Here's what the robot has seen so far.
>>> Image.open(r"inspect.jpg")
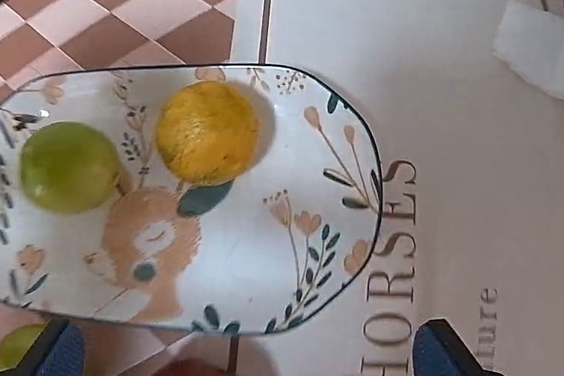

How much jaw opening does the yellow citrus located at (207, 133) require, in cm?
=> Looks like 5.8 cm.
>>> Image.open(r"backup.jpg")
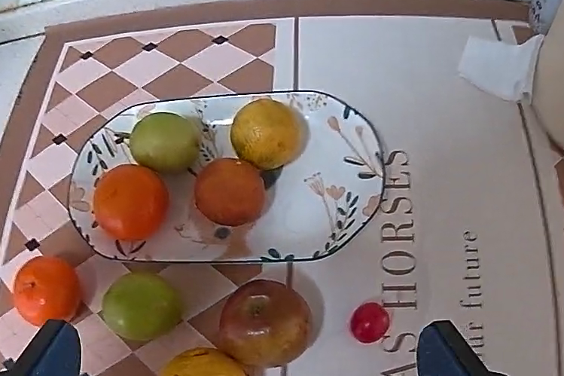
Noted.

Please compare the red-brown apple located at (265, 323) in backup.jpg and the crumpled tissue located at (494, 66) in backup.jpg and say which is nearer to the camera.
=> The red-brown apple is nearer the lens.
